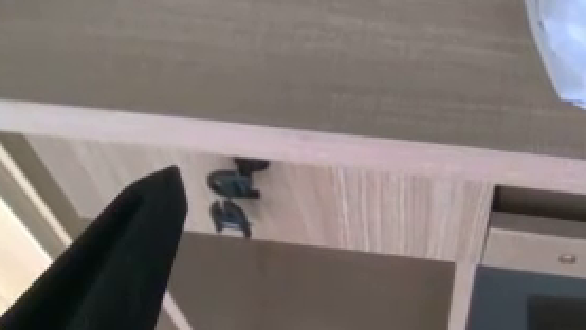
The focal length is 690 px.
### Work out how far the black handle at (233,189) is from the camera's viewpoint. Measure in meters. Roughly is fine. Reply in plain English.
The camera sees the black handle at (233,189) at a depth of 0.44 m.

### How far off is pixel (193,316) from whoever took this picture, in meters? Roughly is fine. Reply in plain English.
In this image, the depth of pixel (193,316) is roughly 0.76 m.

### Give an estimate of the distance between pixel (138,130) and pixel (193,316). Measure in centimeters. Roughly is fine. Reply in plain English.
Measured in 3D, the distance from pixel (138,130) to pixel (193,316) is 39 cm.

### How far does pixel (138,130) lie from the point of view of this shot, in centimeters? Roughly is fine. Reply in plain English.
In camera coordinates, pixel (138,130) has a depth of 41 cm.

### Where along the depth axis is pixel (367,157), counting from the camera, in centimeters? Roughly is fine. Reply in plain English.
Pixel (367,157) appears at a camera distance of 38 cm.

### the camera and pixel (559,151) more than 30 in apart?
No.

